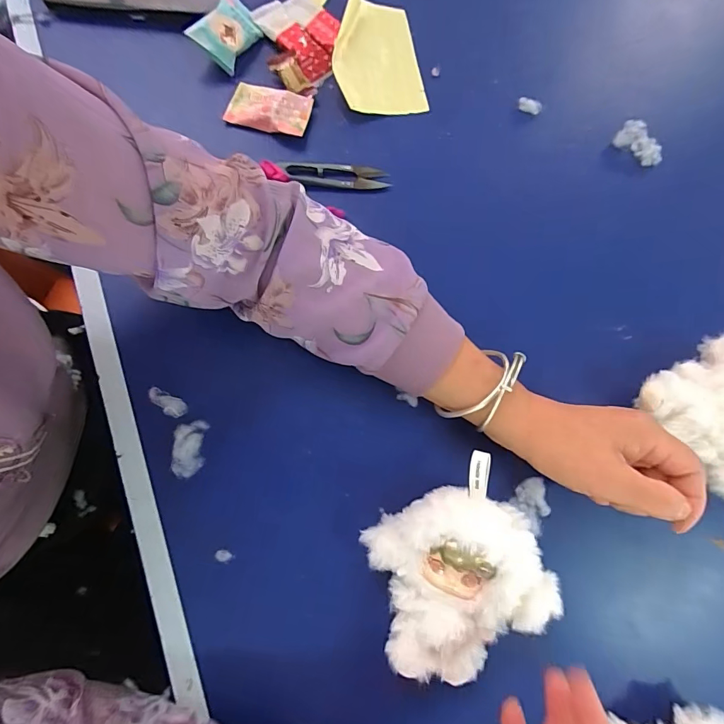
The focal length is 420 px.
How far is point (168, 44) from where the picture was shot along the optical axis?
380 millimetres

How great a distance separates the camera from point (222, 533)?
1.055 feet

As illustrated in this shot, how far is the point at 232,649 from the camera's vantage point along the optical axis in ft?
0.969

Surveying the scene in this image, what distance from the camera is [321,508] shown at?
331mm

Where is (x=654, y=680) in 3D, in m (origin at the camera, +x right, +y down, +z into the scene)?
(0.225, 0.245, 0.321)

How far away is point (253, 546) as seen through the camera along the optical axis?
321 millimetres

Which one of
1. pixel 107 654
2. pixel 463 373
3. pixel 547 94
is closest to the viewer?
pixel 463 373

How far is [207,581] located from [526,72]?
0.547m

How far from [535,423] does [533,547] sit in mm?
81

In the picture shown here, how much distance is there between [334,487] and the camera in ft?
1.096

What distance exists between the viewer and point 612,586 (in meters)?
0.341

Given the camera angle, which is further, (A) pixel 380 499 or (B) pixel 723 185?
(B) pixel 723 185

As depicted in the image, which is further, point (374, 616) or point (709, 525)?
point (709, 525)

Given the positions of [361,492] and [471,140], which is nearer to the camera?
[361,492]

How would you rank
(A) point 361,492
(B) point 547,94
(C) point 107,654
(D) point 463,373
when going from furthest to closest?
(B) point 547,94, (C) point 107,654, (A) point 361,492, (D) point 463,373

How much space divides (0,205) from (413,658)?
0.348 metres

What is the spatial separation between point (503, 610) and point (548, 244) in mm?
366

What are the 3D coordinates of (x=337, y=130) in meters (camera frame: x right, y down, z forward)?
(-0.023, -0.219, 0.393)

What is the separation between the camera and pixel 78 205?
0.204 m

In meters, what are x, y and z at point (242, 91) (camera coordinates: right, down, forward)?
(-0.111, -0.250, 0.386)

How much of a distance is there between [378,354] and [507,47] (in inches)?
14.83

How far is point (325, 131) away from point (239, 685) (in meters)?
0.457

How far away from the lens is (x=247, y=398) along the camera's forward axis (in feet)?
1.131
